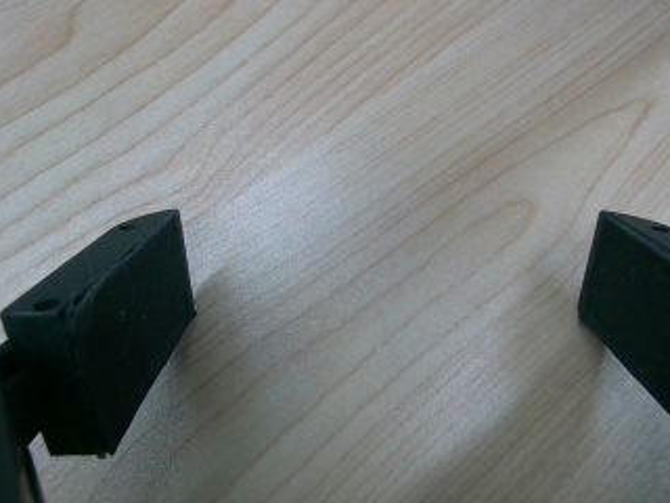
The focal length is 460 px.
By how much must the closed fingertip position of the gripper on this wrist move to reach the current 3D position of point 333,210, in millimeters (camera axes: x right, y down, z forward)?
(-10, -5, 1)

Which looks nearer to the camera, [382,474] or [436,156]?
[382,474]

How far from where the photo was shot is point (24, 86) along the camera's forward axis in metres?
0.126

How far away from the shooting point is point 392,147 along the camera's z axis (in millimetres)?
115

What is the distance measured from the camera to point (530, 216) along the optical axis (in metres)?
0.106

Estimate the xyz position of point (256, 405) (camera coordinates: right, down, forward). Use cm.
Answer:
(-1.6, 3.1, 9.2)

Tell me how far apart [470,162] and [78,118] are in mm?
102

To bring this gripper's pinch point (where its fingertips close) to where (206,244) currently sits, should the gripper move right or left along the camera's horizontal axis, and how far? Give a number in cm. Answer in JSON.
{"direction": "left", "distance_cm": 4.0}

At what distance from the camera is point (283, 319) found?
9.9cm

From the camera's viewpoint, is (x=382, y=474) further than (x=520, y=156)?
No

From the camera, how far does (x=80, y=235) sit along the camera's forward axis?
0.355 feet

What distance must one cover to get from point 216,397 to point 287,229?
0.039 m

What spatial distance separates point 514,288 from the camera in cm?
9.9

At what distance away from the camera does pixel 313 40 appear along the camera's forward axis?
0.423ft

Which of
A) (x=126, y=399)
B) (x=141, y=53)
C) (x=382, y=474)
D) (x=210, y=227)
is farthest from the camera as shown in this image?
(x=141, y=53)

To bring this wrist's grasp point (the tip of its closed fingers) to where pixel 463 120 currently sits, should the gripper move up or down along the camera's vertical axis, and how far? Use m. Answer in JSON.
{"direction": "up", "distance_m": 0.030}

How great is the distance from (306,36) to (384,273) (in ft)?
0.244

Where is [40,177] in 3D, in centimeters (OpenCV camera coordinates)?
(-7.2, -1.8, 11.5)

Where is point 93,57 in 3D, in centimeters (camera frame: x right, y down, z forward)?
(-6.7, -5.4, 12.9)

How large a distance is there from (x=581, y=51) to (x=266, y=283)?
10.9 centimetres

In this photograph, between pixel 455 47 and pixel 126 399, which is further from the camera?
pixel 455 47

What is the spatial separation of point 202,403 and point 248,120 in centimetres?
7.0

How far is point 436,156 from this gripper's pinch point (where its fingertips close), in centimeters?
2.6

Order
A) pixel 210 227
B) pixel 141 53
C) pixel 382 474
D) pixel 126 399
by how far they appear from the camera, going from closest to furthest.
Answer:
pixel 126 399
pixel 382 474
pixel 210 227
pixel 141 53

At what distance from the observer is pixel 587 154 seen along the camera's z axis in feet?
0.367

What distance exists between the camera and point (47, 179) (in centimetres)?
11.4
